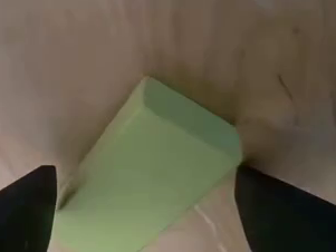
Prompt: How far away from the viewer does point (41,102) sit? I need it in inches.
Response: About 3.9 inches

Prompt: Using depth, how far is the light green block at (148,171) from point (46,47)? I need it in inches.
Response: About 1.6 inches

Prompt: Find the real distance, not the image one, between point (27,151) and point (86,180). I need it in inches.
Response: About 0.9 inches

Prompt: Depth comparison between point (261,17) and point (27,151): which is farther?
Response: Point (27,151)

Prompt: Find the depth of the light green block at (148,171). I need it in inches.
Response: About 3.8 inches

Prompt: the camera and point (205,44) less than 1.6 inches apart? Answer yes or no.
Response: No

